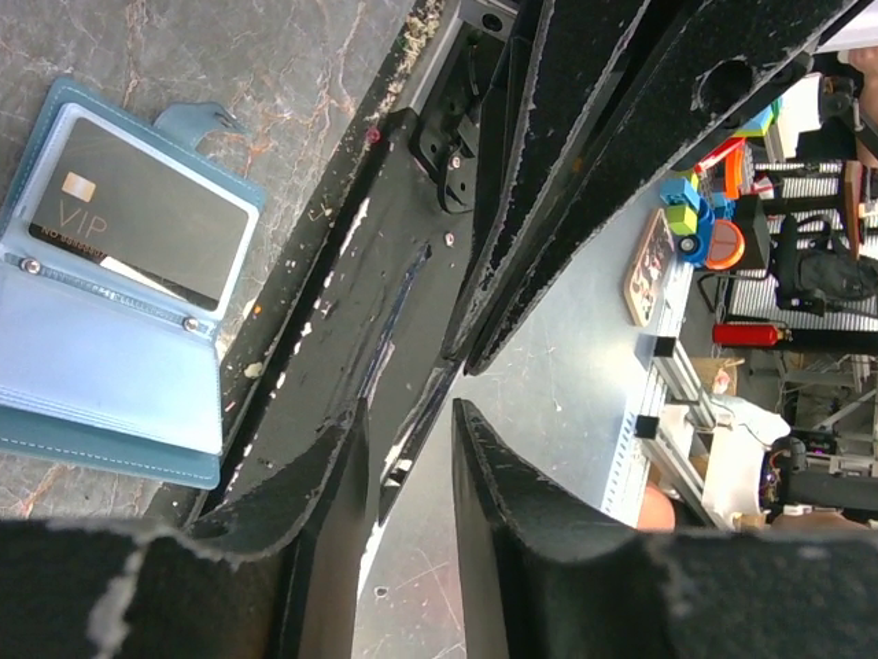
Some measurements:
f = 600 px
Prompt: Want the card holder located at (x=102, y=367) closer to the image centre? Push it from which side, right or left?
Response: Left

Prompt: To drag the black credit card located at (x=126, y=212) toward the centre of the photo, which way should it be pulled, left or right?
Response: Right

